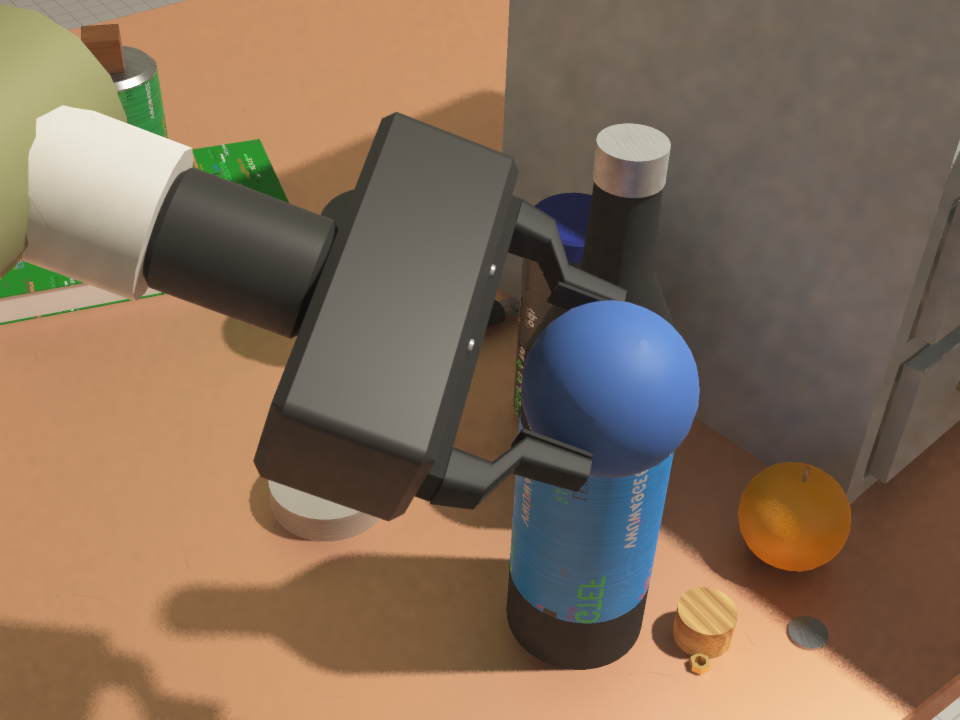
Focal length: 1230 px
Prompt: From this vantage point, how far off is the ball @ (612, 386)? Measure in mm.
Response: 425

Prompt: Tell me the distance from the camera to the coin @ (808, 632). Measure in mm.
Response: 685

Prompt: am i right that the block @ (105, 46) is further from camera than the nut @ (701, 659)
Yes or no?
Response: Yes.

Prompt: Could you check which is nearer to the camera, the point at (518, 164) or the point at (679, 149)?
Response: point at (679, 149)

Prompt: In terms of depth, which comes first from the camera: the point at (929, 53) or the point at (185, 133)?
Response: point at (929, 53)

